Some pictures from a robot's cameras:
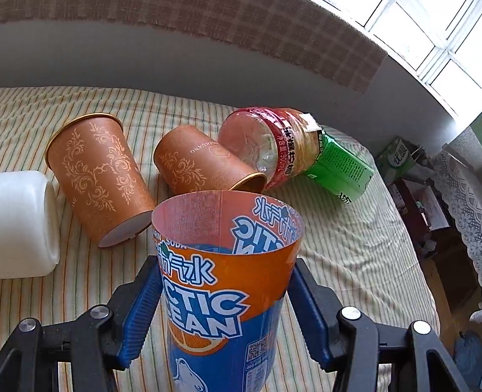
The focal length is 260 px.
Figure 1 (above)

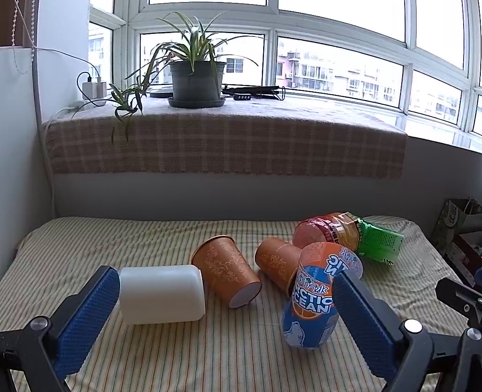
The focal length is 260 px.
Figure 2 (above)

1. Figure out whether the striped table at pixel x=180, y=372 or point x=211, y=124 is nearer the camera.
the striped table at pixel x=180, y=372
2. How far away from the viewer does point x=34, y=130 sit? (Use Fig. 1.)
approximately 19.9 cm
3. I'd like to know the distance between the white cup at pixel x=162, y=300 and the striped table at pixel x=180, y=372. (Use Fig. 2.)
approximately 8.7 cm
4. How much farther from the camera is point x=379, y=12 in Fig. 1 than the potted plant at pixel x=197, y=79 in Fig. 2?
44.5 cm
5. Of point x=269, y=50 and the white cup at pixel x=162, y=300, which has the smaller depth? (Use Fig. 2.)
the white cup at pixel x=162, y=300
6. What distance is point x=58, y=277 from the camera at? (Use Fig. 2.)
approximately 31.7 cm
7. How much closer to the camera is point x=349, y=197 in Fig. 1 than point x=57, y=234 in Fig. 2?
10.3 cm
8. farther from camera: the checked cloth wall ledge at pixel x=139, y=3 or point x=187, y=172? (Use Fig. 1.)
the checked cloth wall ledge at pixel x=139, y=3
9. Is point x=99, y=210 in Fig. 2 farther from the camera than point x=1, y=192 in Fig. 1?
yes
